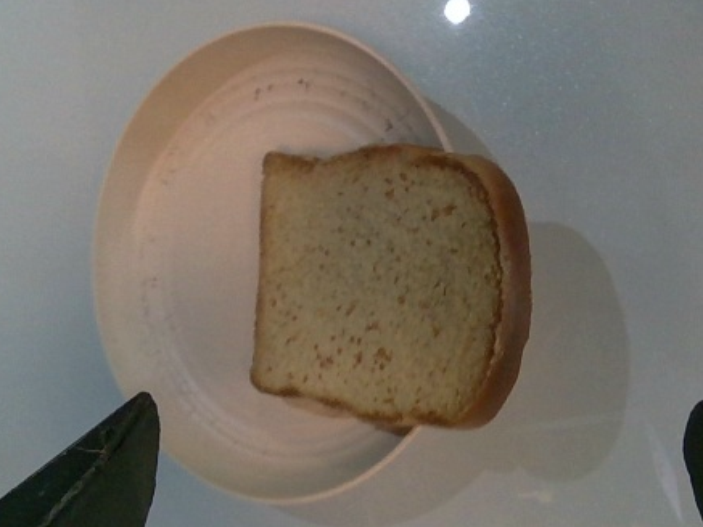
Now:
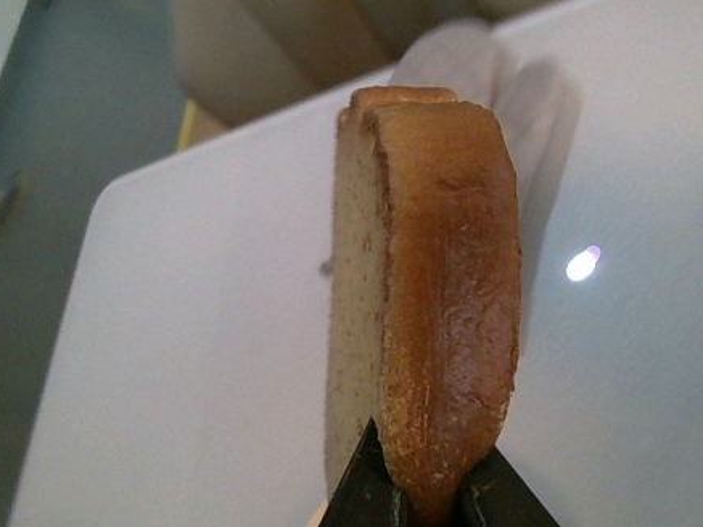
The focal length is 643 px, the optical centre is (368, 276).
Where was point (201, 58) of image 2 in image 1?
out of view
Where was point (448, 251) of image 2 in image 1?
moved
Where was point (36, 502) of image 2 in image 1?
out of view
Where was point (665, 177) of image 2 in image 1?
out of view
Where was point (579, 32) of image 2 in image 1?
out of view
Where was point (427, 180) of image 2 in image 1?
moved
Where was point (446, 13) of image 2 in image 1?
out of view
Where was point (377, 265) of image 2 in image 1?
moved
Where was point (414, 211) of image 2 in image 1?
moved
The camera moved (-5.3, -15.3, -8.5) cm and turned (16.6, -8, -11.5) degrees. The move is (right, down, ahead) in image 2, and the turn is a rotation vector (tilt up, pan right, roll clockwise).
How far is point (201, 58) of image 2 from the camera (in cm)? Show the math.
Match in image 1: out of view, so can't triangulate
Depth by eye: about 84.8 cm
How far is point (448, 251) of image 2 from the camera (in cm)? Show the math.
Match in image 1: it moved, so can't triangulate
Depth by eye: about 7.9 cm
